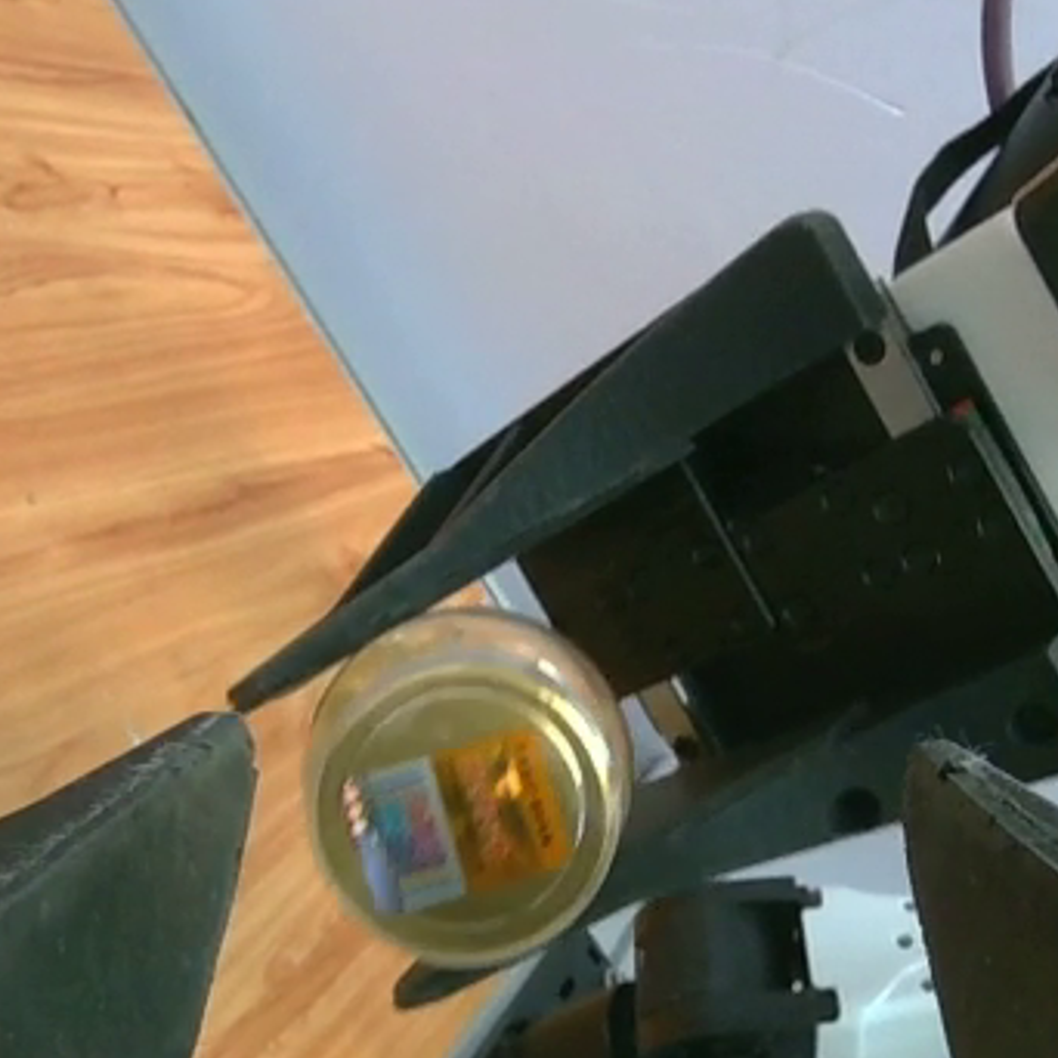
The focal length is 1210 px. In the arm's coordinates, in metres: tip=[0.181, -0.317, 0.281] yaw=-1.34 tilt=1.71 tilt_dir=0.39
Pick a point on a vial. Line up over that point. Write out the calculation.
Vial: at (468, 753)
Where the gripper would land: (549, 775)
Error right in the picture: about -0.008 m
Error up in the picture: about 0.002 m
Picture right, in the arm's axes = (cos(yaw), sin(yaw)) = (cos(-1.34), sin(-1.34)) = (0.229, -0.973)
Picture up, in the arm's axes = (-sin(yaw), cos(yaw)) = (0.973, 0.229)
Move = error right * picture right + error up * picture up = -0.008 * (0.229, -0.973) + 0.002 * (0.973, 0.229) = (0.000, 0.008) m
Goal = tip + move = (0.181, -0.317) + (0.000, 0.008) = (0.181, -0.309) m
Length of the move = sqrt(0.000^2 + 0.008^2) = 0.008 m
Lined up before moving (within 0.02 m)? 0.008 < 0.02, so yes
